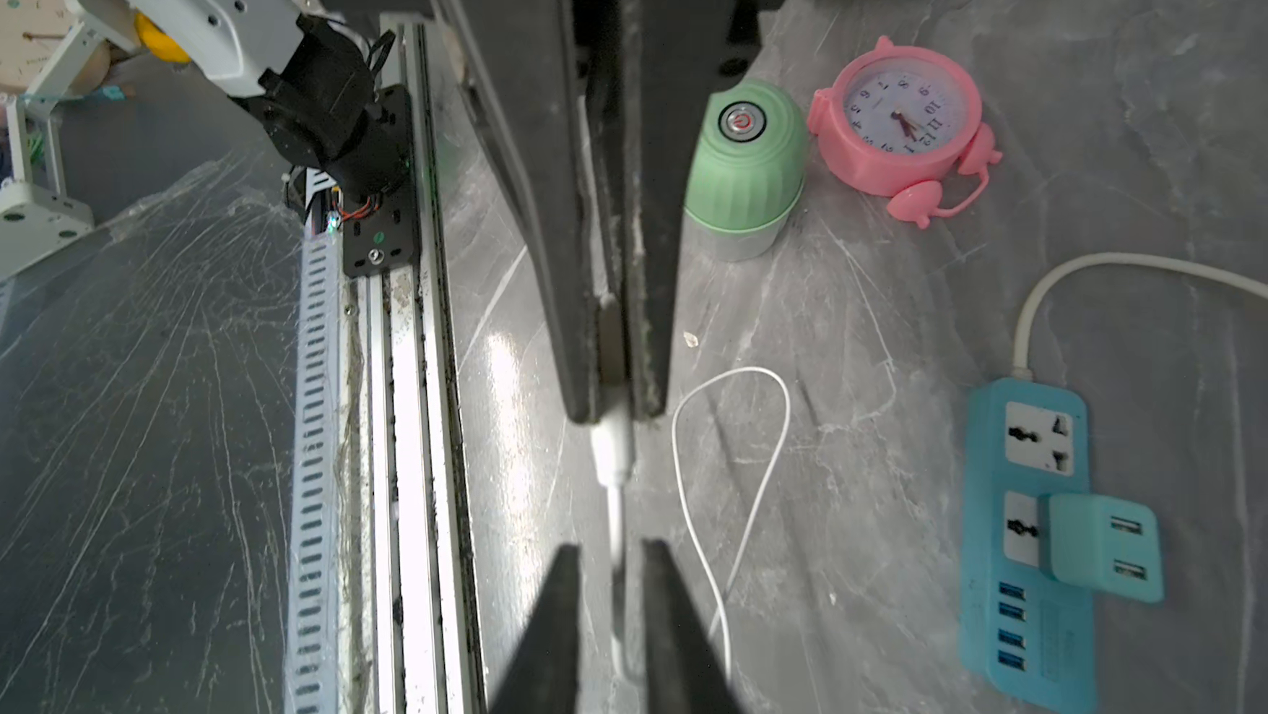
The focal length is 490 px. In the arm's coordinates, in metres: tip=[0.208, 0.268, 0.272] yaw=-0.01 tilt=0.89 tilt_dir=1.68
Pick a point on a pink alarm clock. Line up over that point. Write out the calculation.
Pink alarm clock: pixel (905, 110)
Where the gripper would land: (656, 537)
Error right in the image ≈ 0.203 m
Error up in the image ≈ 0.279 m
Image right, in the arm's axes = (cos(yaw), sin(yaw)) = (cos(-0.01), sin(-0.01)) = (1.000, -0.010)
Image up, in the arm's axes = (-sin(yaw), cos(yaw)) = (0.010, 1.000)
Move = error right · image right + error up · image up = 0.203 · (1.000, -0.010) + 0.279 · (0.010, 1.000) = (0.206, 0.277) m
Target = tip + move = (0.208, 0.268) + (0.206, 0.277) = (0.414, 0.545) m
Length of the move = √(0.206² + 0.277²) = 0.345 m
Already lined up (within 0.02 m)? 0.345 ≥ 0.02, so no
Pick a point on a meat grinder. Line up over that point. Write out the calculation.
Meat grinder: pixel (744, 164)
Where the gripper would land: (656, 537)
Error right in the image ≈ 0.066 m
Error up in the image ≈ 0.194 m
Image right, in the arm's axes = (cos(yaw), sin(yaw)) = (cos(-0.01), sin(-0.01)) = (1.000, -0.010)
Image up, in the arm's axes = (-sin(yaw), cos(yaw)) = (0.010, 1.000)
Move = error right · image right + error up · image up = 0.066 · (1.000, -0.010) + 0.194 · (0.010, 1.000) = (0.068, 0.193) m
Target = tip + move = (0.208, 0.268) + (0.068, 0.193) = (0.276, 0.461) m
Length of the move = √(0.068² + 0.193²) = 0.205 m
Already lined up (within 0.02 m)? 0.205 ≥ 0.02, so no
